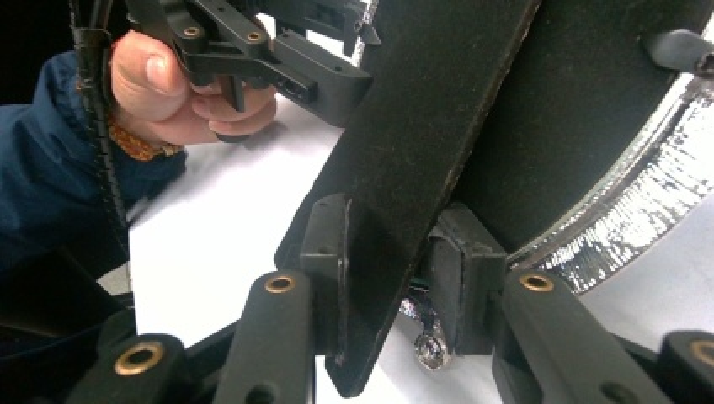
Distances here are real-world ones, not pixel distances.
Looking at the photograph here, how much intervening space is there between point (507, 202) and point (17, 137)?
31.5 centimetres

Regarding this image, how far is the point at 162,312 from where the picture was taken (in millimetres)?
204

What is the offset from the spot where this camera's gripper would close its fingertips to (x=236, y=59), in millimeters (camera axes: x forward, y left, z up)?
(36, 57, 64)

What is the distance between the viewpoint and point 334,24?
0.620ft

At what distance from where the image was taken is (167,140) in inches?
9.72

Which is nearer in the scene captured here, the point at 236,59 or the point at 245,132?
the point at 236,59

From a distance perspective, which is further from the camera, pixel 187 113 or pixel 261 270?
pixel 187 113

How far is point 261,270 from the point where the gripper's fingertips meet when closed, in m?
0.10

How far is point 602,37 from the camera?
0.09 meters

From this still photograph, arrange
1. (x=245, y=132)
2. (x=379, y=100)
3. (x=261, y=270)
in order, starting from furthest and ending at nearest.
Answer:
(x=245, y=132) → (x=261, y=270) → (x=379, y=100)

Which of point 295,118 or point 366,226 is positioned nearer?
point 366,226

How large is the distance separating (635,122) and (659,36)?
1.8cm

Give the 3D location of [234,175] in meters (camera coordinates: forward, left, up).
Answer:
(0.251, 0.083, 0.018)

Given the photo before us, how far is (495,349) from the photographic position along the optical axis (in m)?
0.07

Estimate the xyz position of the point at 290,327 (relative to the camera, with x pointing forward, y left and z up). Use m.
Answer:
(0.057, 0.010, -0.020)

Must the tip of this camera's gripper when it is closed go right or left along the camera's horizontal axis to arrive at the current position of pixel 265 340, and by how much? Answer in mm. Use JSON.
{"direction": "left", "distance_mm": 22}

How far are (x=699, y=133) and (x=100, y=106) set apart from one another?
28.0cm

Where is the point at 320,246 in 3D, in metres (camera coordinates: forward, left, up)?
(0.073, 0.007, -0.009)

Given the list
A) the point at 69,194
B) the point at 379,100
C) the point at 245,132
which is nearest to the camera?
the point at 379,100

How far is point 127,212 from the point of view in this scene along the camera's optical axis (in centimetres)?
29.9

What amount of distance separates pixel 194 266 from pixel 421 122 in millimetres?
176

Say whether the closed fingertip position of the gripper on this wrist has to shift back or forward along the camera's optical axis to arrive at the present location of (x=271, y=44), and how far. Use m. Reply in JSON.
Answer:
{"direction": "forward", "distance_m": 0.037}

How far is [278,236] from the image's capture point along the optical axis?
0.19 m

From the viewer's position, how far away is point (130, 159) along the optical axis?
0.26 m

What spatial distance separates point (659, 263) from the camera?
10.7 centimetres

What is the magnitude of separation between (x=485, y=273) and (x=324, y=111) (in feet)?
0.35

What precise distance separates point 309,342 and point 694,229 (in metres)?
0.12
